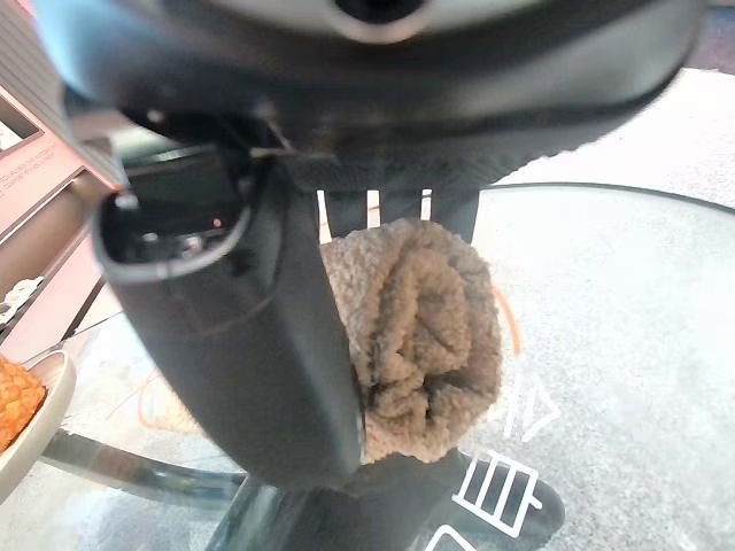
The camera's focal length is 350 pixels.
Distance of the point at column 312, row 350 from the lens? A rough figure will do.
7cm
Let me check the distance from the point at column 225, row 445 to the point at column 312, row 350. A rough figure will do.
3cm
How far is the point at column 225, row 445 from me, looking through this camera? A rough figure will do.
7cm
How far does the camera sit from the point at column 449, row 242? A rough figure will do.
9cm
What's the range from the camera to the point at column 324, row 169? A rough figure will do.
7cm
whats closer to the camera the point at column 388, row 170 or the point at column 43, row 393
the point at column 388, row 170
